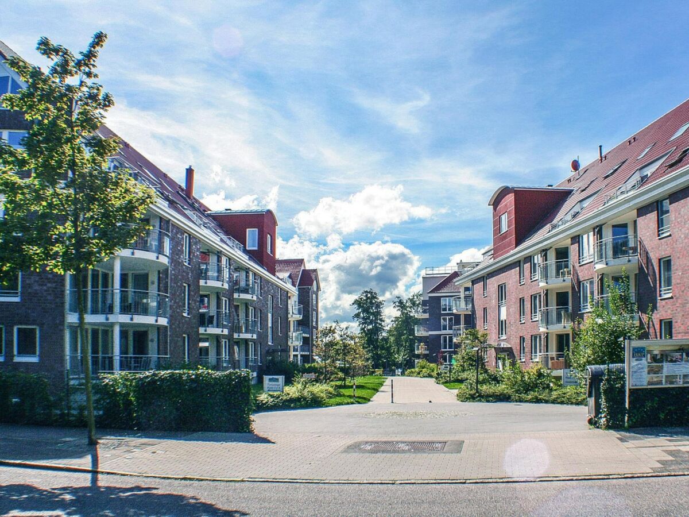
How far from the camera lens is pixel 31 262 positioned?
11656 millimetres

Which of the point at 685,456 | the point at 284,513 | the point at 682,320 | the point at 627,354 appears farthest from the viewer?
the point at 682,320

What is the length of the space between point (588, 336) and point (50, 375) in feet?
57.8

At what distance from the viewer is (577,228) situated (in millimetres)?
28656

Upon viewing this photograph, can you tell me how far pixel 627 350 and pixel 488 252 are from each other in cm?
3418

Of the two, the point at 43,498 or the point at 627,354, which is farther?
the point at 627,354

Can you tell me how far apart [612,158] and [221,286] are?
21.8m

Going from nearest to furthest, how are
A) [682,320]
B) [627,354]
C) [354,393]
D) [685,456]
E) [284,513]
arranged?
1. [284,513]
2. [685,456]
3. [627,354]
4. [682,320]
5. [354,393]

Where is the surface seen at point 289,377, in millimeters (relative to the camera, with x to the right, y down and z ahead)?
(-3516, 7524, 39969)

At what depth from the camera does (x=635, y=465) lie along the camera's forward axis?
9617 millimetres

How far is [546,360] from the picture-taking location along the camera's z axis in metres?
33.3

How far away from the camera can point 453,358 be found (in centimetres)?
4569

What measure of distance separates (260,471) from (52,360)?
13471mm

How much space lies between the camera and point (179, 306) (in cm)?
2784

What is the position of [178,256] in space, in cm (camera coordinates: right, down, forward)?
(-732, -9, 2784)

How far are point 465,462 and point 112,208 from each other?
7.87m

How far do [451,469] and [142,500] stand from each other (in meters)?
4.66

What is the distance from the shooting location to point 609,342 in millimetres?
20047

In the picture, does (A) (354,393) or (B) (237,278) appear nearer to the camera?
(A) (354,393)

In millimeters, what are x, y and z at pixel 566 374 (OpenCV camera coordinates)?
(8549, 4446, 24203)

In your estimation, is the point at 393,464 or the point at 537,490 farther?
the point at 393,464

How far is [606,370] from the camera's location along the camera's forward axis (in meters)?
12.8

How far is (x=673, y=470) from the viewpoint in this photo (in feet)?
30.4
